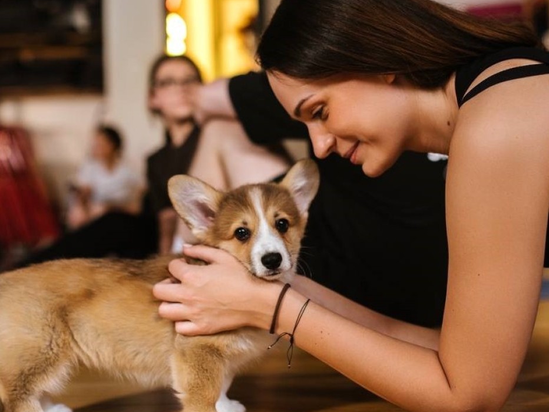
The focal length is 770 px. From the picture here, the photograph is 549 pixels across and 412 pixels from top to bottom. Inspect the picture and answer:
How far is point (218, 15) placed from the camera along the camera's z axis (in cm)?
754

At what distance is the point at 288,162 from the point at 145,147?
4754 mm

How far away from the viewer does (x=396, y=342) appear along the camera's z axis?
1426 millimetres

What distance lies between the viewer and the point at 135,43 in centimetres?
704

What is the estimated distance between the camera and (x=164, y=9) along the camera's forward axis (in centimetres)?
699

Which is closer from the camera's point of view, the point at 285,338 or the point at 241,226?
the point at 241,226

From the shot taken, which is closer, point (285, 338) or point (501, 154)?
point (501, 154)

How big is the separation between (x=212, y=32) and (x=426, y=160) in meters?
5.77

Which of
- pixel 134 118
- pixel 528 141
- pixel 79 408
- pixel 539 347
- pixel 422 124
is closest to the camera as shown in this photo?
pixel 528 141

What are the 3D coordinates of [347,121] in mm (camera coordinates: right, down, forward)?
(135, -157, 1423)

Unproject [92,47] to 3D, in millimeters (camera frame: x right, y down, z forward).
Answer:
(-1768, -1538, 7502)

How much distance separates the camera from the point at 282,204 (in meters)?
1.72

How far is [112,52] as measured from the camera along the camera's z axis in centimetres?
708

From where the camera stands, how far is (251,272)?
5.20ft

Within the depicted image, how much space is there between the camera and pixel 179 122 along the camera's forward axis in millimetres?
3669

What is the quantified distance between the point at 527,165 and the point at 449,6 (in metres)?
0.39

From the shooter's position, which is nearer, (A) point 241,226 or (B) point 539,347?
(A) point 241,226

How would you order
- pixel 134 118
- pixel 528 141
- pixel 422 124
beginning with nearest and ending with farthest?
pixel 528 141 < pixel 422 124 < pixel 134 118

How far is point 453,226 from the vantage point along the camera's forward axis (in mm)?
1270

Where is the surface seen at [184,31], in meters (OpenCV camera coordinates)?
(-0.85, -1.65, 7.26)

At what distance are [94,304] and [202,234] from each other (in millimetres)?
276

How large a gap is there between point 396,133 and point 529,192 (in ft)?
1.02

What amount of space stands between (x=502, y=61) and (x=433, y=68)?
0.13 meters
